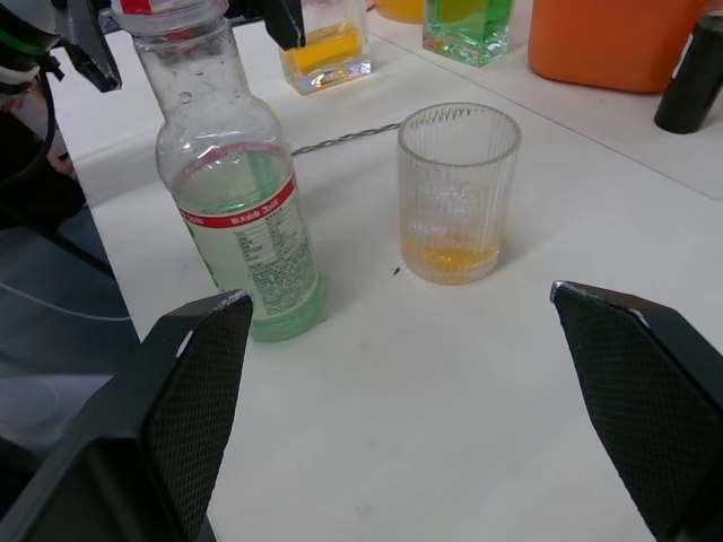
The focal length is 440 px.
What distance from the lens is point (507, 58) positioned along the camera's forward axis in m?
0.514

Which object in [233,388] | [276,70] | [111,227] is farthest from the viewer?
[276,70]

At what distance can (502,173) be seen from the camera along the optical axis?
236mm

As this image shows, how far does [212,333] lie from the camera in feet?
0.257

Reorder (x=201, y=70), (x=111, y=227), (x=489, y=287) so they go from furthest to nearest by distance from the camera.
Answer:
1. (x=111, y=227)
2. (x=489, y=287)
3. (x=201, y=70)

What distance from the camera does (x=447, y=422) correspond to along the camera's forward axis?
0.746 feet

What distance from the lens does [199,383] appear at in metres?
0.071

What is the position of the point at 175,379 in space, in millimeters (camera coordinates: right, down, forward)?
(-27, 17, 64)

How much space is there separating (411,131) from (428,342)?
0.125 metres

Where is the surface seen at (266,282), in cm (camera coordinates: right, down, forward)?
(-5.1, 0.9, 23.7)

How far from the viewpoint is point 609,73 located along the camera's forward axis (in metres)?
0.426

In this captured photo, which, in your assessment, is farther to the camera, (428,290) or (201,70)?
(428,290)

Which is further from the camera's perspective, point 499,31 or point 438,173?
point 499,31

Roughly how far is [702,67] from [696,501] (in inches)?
15.99

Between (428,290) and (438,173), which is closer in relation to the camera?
(438,173)

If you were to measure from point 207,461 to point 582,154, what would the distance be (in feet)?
1.266

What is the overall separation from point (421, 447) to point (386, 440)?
0.058ft

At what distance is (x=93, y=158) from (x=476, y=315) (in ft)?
1.271

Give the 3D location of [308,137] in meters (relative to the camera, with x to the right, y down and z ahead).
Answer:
(-0.050, -0.122, 0.426)

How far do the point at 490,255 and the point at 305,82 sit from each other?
309 millimetres

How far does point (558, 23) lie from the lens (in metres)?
0.420

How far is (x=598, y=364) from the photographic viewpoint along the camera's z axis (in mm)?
86

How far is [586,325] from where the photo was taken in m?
0.090
